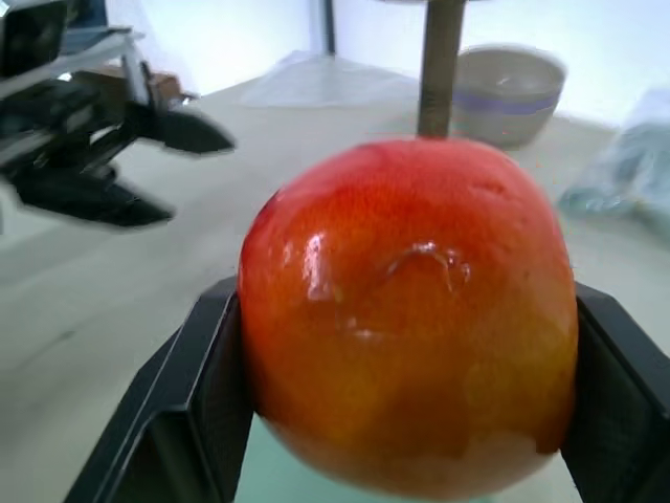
The distance between the lens and the point at (x=517, y=303) is 0.061 m.
The camera sees the point at (x=485, y=306) at a depth of 0.061 m.
The distance separating the point at (x=534, y=310) and the point at (x=405, y=173) is roughly 0.029 m.
